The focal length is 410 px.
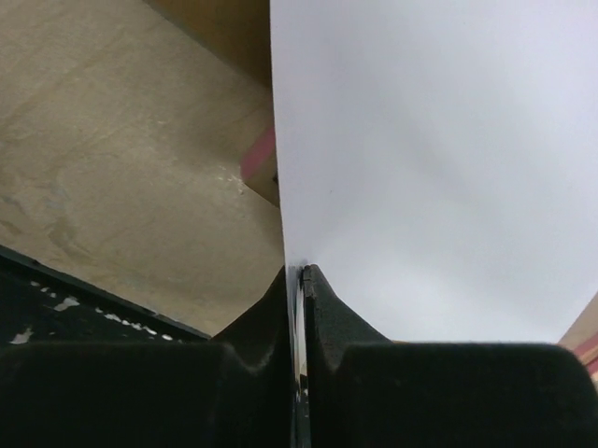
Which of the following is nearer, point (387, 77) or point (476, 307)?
point (387, 77)

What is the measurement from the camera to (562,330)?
0.981 feet

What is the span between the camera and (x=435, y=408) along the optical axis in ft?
0.101

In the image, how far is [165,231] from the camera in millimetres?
188

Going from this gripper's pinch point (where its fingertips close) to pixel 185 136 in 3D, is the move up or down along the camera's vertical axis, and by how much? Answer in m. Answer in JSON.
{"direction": "up", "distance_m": 0.053}

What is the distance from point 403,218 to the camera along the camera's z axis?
20.4 cm

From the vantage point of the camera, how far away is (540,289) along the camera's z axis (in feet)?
0.866

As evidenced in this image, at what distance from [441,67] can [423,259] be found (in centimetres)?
10.1

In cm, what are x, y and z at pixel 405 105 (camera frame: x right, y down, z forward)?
(4.5, -5.0, 17.1)

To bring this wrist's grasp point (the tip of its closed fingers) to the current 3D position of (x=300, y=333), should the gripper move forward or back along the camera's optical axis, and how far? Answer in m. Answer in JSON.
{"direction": "back", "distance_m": 0.061}

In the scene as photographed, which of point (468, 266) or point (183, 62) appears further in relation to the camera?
point (468, 266)

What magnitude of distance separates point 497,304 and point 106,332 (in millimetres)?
235

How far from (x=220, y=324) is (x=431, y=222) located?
0.417 ft

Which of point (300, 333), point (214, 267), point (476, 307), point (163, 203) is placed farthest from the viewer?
point (476, 307)

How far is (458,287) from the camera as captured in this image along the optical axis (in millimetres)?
242

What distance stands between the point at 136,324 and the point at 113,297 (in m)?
0.020

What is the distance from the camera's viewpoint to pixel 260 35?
0.490 feet

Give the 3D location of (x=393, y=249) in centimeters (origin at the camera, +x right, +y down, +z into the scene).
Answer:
(5.0, 1.4, 21.3)

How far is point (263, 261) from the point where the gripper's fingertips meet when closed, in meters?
0.063

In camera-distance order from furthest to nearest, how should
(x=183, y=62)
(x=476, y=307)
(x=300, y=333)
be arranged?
(x=476, y=307) > (x=183, y=62) > (x=300, y=333)

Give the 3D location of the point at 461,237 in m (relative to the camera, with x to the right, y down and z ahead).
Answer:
(0.089, 0.007, 0.220)

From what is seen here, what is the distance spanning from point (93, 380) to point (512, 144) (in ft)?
0.684

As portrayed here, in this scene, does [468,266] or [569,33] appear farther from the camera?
[468,266]

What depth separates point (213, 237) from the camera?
0.195 meters

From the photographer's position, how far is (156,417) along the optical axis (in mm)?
31

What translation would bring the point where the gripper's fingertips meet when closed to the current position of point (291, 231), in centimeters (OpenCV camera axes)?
(-0.4, -1.4, 4.1)

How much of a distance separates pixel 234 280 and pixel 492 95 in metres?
0.151
